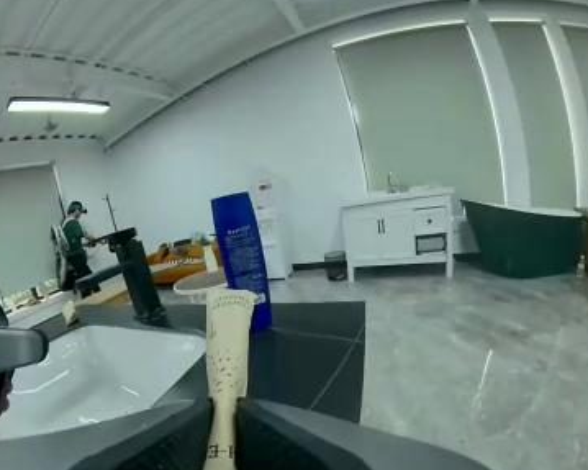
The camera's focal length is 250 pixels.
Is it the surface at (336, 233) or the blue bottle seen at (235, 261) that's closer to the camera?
the blue bottle seen at (235, 261)
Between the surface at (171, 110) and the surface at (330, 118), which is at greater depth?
the surface at (171, 110)
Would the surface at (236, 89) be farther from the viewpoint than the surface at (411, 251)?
yep
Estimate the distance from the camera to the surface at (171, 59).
244 centimetres
